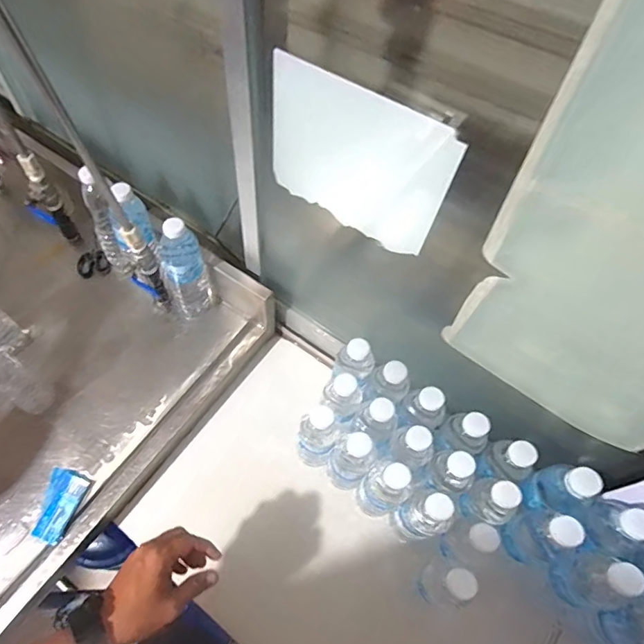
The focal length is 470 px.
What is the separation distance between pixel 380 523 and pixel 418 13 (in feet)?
2.331

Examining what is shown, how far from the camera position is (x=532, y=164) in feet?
1.298

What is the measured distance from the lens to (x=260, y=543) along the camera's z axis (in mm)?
682

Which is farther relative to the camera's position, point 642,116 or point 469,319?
point 469,319

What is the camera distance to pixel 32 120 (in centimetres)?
98.7

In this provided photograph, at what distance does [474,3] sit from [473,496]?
617 millimetres

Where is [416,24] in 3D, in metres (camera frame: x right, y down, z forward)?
(0.115, -0.384, 0.648)

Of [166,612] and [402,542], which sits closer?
[166,612]

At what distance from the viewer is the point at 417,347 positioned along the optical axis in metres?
0.723

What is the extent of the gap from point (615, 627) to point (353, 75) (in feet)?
2.610

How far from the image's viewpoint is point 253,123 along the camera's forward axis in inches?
21.18

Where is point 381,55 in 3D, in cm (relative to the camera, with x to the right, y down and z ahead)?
(7.7, -37.3, 69.4)

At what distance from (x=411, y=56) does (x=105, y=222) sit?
21.77 inches

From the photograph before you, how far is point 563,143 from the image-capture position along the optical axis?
0.372 m

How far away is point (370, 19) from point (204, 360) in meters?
0.566

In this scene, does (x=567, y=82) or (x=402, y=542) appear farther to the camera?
(x=402, y=542)

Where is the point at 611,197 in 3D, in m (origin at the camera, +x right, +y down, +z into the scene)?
(0.210, -0.091, 0.385)

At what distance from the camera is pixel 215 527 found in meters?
0.695

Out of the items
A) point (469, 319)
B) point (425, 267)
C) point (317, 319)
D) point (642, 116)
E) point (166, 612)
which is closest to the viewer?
point (642, 116)

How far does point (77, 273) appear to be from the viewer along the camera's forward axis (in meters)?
0.865

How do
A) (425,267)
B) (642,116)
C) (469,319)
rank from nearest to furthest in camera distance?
(642,116), (469,319), (425,267)

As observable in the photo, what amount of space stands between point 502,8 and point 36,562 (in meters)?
0.948

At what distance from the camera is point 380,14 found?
659 mm
